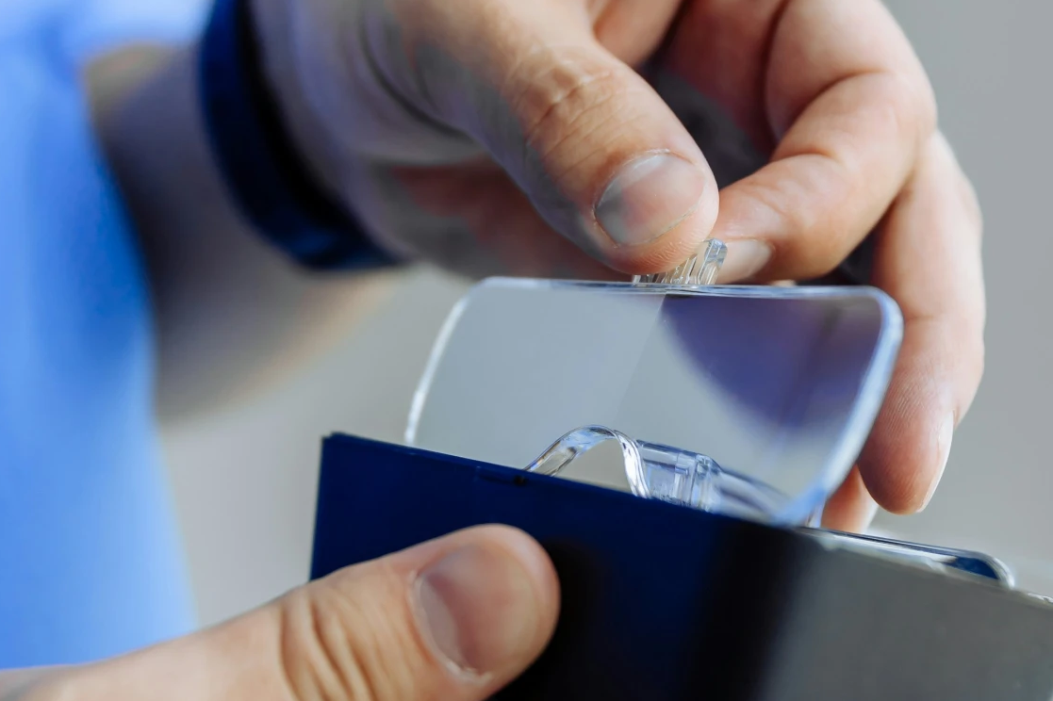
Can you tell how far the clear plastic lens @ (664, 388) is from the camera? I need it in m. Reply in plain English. The distance from the camera to the clear plastic lens @ (664, 388) is 0.261 m.
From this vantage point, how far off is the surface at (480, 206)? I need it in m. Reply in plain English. The scene depth at the surface at (480, 206) is 0.361 m.
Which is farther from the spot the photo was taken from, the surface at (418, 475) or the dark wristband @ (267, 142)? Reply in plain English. Between the surface at (418, 475) and the dark wristband @ (267, 142), the more distant from the lens is the dark wristband @ (267, 142).
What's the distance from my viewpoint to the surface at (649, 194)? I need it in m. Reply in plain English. Measured from the camera, the surface at (649, 194) is 0.263 m away.
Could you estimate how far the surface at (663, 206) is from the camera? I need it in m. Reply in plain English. The depth of the surface at (663, 206) is 0.263 m.
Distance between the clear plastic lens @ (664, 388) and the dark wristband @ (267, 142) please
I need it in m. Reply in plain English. The estimated distance from the dark wristband @ (267, 142) to the clear plastic lens @ (664, 388) is 0.135 m.
